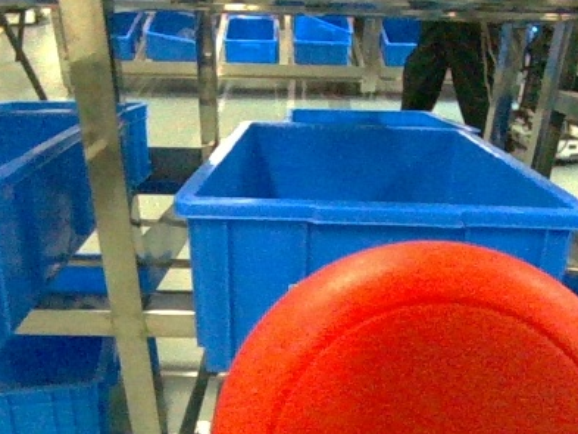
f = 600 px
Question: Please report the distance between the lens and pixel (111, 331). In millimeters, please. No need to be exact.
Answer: approximately 712 mm

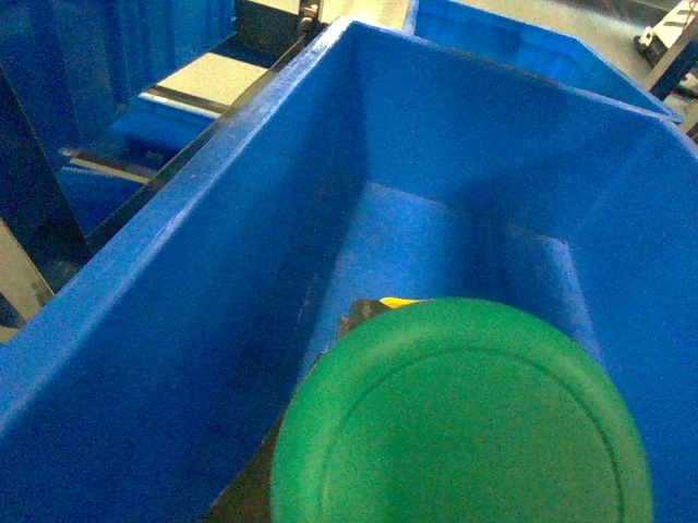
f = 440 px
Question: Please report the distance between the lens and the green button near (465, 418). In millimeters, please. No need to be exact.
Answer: approximately 68 mm

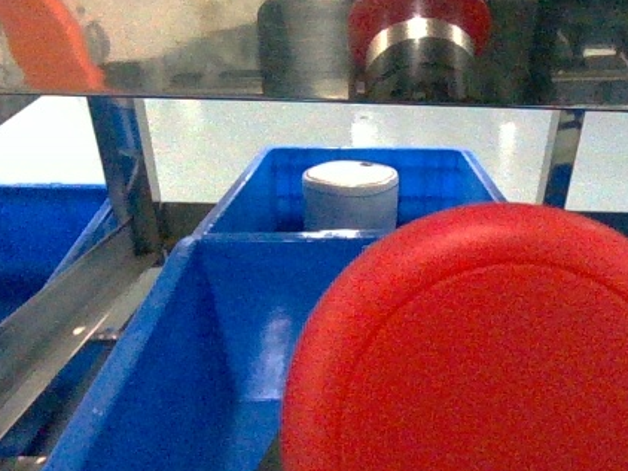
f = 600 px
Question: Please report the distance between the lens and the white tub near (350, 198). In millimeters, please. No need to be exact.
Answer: approximately 833 mm

